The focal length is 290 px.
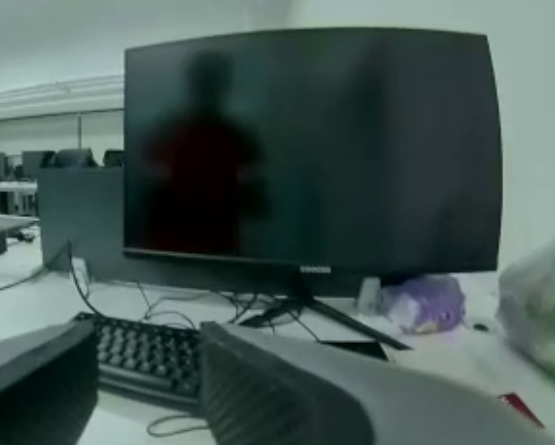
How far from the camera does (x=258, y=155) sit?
43.4cm

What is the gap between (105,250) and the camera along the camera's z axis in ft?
1.737

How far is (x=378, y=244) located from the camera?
18.45 inches

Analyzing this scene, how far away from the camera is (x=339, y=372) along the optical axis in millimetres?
83

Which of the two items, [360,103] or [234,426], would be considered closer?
[234,426]

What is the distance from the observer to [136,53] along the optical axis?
15.29 inches

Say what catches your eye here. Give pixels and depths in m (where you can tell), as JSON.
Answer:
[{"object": "keyboard", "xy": [155, 360], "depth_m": 0.323}, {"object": "cable", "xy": [175, 428]}, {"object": "black monitor", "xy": [308, 149], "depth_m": 0.438}]

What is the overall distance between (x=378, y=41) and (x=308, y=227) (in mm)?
298

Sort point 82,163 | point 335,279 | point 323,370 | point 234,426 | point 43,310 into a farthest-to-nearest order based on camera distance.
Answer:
point 82,163 > point 335,279 > point 43,310 > point 234,426 > point 323,370

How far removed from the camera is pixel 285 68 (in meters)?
0.416

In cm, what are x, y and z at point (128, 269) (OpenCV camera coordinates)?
(-29.6, 10.7, 54.7)

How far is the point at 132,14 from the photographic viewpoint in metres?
2.602

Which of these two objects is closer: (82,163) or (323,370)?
(323,370)

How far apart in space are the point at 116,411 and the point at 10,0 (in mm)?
4579

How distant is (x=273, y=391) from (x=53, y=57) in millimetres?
4264

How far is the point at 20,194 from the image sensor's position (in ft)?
9.754

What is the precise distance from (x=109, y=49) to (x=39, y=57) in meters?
1.093

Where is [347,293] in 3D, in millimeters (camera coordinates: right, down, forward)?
(137, 134, 602)
